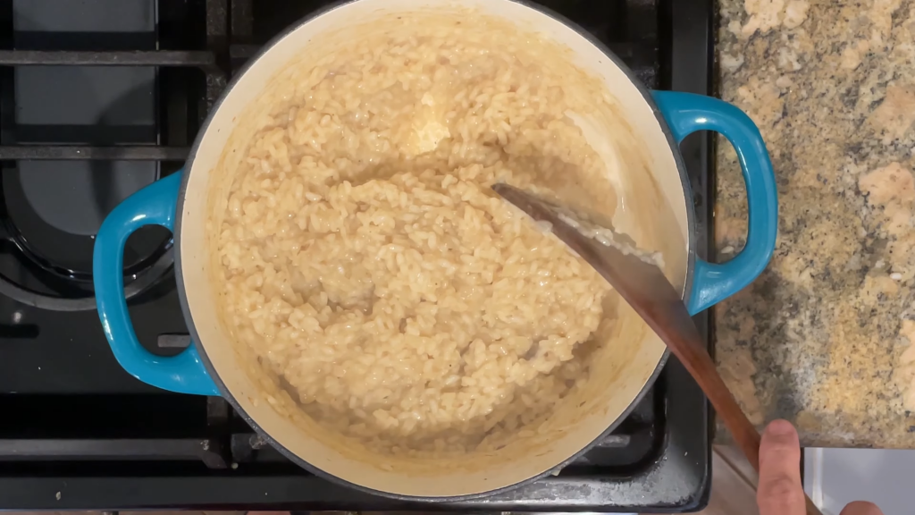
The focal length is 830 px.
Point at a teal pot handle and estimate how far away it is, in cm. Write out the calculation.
Position in the image: (754, 180)
Endpoints: (714, 99), (743, 288)
Size in the image = √((743 − 714)² + (288 − 99)²) = 191 px
Physical size ≈ 9.6 cm
Distance from the camera = focal length × physical size / size in the image = 830 × 9.6 / 191 = 41.7 cm
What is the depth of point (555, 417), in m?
0.492
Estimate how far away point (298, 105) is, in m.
0.504
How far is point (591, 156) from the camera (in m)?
0.519
